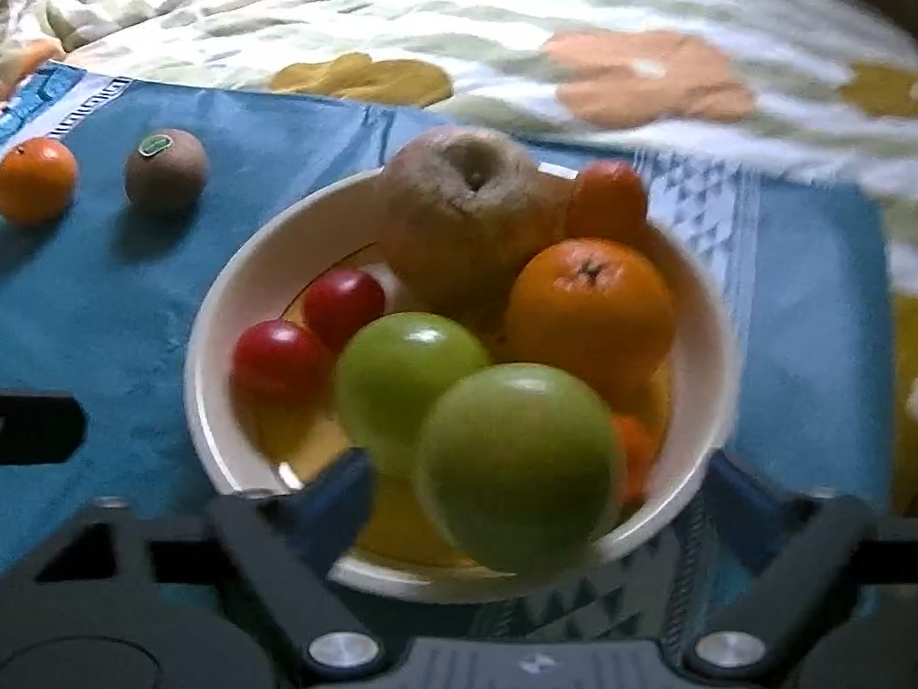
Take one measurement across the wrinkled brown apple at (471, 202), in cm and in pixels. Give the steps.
Actual size ~ 7.0 cm
Endpoints: (401, 280), (522, 147)
Apparent size = sqrt((522 - 401)**2 + (280 - 147)**2) = 180 px
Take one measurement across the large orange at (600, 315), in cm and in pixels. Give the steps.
Actual size ~ 5.8 cm
Endpoints: (517, 278), (669, 347)
Apparent size = sqrt((669 - 517)**2 + (347 - 278)**2) = 167 px
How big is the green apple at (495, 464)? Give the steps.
Actual size ~ 4.7 cm
Endpoints: (418, 455), (621, 481)
Apparent size = sqrt((621 - 418)**2 + (481 - 455)**2) = 205 px
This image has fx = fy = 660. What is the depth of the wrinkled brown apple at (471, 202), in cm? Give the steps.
Distance = focal length * actual size / apparent size = 660 * 7.0 / 180 = 25.7 cm
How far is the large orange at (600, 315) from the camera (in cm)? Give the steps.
Distance = focal length * actual size / apparent size = 660 * 5.8 / 167 = 22.9 cm
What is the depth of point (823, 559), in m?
0.074
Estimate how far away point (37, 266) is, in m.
0.293
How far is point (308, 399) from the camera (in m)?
0.231
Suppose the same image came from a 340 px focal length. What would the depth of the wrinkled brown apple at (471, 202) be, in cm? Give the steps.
Distance = focal length * actual size / apparent size = 340 * 7.0 / 180 = 13.2 cm
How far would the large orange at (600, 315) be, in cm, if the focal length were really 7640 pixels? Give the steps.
Distance = focal length * actual size / apparent size = 7640 * 5.8 / 167 = 265.3 cm
